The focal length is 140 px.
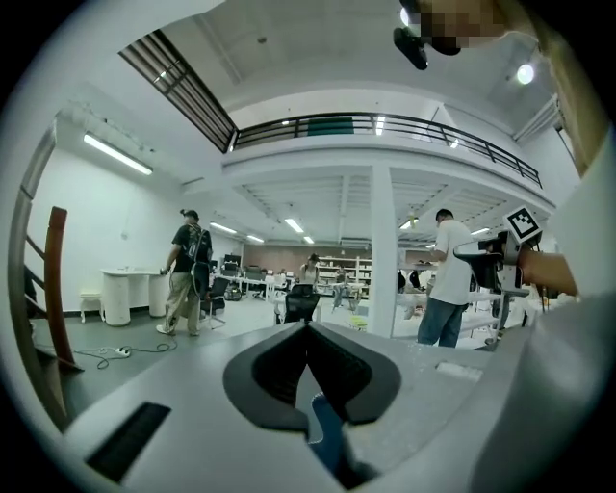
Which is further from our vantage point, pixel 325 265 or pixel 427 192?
pixel 325 265

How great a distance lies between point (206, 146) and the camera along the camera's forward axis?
1.770m

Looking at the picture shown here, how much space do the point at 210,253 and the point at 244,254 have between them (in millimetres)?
4202

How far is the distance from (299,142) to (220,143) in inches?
64.37

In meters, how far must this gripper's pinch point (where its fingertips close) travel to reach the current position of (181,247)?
2.202

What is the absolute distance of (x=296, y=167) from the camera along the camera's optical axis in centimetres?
187.1

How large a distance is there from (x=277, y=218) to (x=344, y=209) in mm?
2172

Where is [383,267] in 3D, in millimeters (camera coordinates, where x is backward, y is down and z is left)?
(-1545, 214, -851)

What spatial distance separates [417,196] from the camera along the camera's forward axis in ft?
8.797

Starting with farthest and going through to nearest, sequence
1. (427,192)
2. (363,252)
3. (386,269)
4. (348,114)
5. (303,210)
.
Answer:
(363,252)
(303,210)
(427,192)
(348,114)
(386,269)

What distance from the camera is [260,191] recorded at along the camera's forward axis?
10.069 feet

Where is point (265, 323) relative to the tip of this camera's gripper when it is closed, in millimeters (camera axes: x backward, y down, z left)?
(-3107, 1743, 1046)

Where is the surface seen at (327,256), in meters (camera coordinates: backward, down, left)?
(-5.468, 0.311, -0.728)

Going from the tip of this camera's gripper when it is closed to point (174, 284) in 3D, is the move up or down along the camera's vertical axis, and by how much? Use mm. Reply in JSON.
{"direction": "down", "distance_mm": 419}

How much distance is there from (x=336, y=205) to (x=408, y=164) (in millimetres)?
2031

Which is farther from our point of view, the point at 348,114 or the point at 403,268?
the point at 348,114

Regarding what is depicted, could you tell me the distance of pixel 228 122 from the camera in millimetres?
2203

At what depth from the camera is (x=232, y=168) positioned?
7.000 feet

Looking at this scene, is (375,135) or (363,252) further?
(363,252)

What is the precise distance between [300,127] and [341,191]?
1.470 metres

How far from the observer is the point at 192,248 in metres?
1.602

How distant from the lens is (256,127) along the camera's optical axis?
8.062ft

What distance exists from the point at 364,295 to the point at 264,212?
14.751ft

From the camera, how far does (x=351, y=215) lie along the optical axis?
405.6 centimetres

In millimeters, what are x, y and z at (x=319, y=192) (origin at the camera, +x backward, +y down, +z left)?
(-2971, -1193, -225)

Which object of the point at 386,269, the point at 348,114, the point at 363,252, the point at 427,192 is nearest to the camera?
the point at 386,269

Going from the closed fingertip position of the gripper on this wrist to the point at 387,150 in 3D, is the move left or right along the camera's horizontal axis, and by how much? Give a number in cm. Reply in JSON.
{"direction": "right", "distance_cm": 108.3}
